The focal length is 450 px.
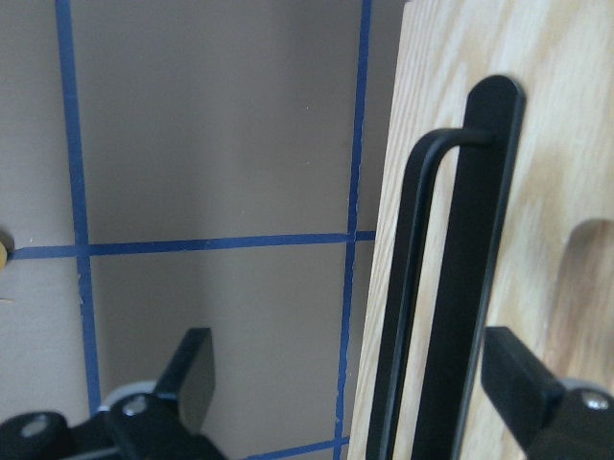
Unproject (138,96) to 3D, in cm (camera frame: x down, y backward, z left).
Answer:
(-10.3, -35.0, 13.7)

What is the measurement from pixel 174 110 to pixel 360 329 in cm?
28.0

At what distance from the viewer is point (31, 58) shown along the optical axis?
320mm

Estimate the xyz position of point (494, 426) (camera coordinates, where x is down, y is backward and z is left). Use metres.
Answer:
(0.083, -0.186, -0.075)

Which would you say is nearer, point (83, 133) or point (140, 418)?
point (140, 418)

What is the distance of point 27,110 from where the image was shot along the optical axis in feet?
1.07

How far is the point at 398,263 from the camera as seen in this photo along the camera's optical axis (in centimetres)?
17.3

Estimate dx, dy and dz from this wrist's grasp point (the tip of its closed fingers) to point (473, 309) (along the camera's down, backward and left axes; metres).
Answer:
(-0.005, -0.030, -0.056)

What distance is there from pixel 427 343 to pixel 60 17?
13.04 inches

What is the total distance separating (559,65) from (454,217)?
0.07 m

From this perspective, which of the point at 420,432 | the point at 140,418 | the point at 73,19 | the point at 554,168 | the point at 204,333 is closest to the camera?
the point at 140,418

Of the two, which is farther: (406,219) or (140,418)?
(406,219)

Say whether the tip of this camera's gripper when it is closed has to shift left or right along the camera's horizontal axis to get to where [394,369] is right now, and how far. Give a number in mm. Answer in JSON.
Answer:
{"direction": "right", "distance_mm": 21}

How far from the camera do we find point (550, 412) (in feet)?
0.35

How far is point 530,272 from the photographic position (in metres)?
0.17

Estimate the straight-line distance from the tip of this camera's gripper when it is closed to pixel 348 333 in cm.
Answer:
31.7

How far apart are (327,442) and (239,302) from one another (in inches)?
7.90

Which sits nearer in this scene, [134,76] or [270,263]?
[134,76]

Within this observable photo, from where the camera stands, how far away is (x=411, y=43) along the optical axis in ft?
0.79

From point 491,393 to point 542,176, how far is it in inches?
3.19

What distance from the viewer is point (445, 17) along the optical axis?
215 mm

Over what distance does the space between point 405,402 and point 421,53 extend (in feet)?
0.60

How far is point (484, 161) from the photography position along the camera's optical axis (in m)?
0.18

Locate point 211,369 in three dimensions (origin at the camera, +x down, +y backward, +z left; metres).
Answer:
(0.045, -0.143, 0.033)

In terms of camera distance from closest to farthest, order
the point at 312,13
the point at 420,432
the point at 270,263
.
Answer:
the point at 420,432 < the point at 312,13 < the point at 270,263

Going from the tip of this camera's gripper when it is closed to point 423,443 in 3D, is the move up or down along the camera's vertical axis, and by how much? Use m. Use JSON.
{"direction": "down", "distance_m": 0.065}

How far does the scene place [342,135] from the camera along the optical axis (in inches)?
16.31
